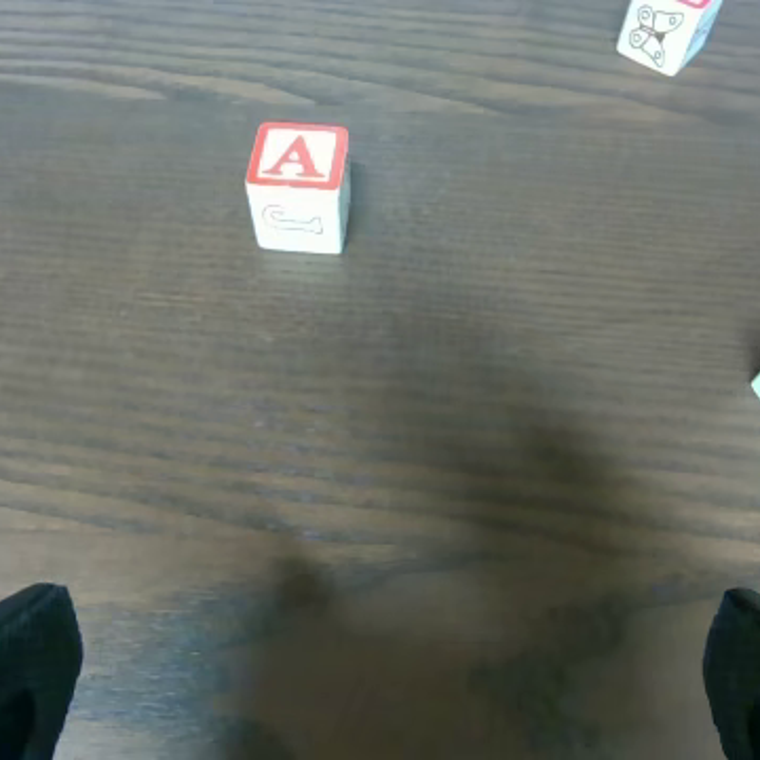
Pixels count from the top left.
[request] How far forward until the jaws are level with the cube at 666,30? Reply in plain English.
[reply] The forward offset of the cube at 666,30 from the gripper's fingertips along the tool axis is 245 millimeters.
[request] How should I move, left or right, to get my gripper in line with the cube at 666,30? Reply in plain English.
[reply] With respect to the fingers, the cube at 666,30 is located on the right.
